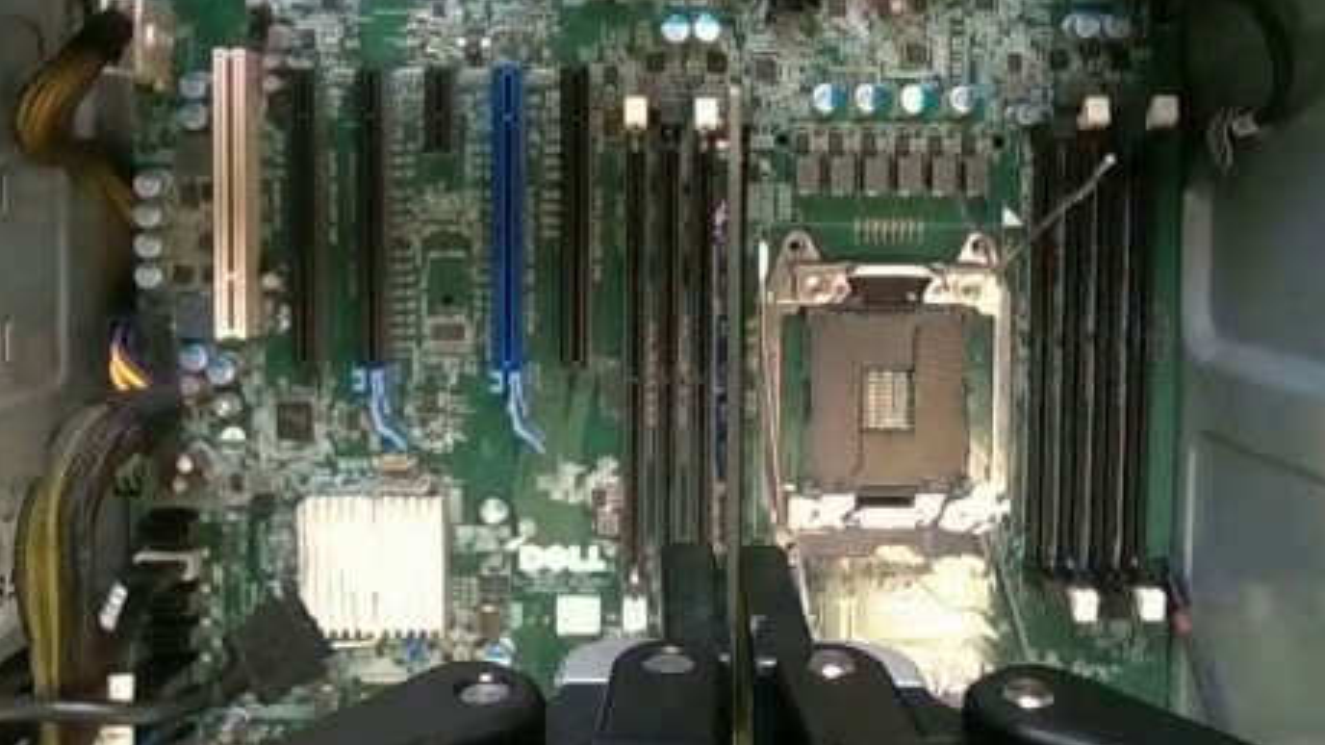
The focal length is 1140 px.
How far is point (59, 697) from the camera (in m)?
0.27
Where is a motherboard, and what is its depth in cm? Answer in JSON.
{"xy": [564, 258], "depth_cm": 34.3}
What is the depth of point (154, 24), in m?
0.33
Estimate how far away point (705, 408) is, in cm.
34.8
